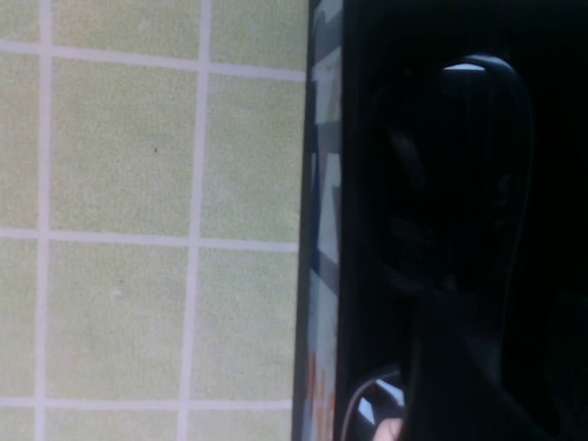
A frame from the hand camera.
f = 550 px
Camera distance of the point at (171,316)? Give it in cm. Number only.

15.8

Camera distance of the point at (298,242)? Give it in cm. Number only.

16.0

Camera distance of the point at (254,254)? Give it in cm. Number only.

15.8

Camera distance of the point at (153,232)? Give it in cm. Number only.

15.3

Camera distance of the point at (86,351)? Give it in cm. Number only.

15.5

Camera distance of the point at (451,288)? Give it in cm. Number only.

15.8

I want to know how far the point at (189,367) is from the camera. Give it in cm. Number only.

16.0

